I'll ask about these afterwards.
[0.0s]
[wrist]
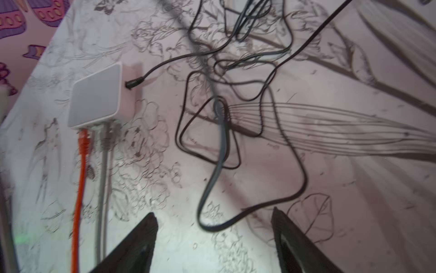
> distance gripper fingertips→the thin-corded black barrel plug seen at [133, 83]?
0.175 m
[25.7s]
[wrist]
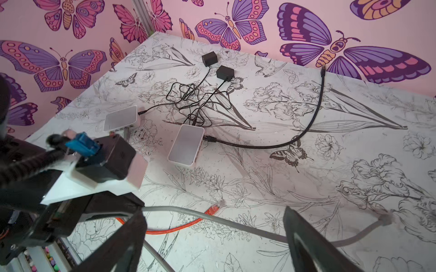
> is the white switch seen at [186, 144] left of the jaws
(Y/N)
Y
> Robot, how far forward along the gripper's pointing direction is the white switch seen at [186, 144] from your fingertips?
0.272 m
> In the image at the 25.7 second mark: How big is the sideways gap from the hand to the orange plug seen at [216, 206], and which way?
Right: 0.008 m
